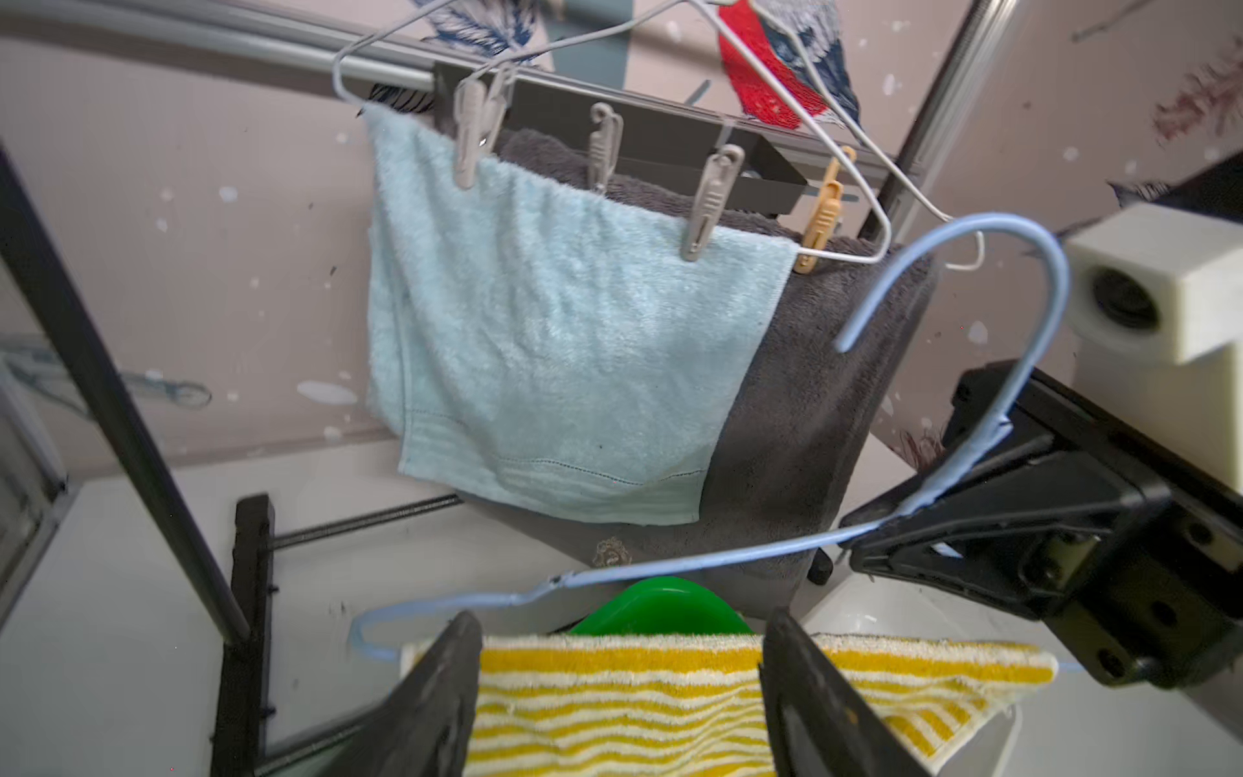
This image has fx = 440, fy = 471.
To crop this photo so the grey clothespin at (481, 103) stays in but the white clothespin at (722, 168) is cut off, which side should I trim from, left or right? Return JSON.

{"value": "right"}

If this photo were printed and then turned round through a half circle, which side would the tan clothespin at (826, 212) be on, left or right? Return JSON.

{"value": "left"}

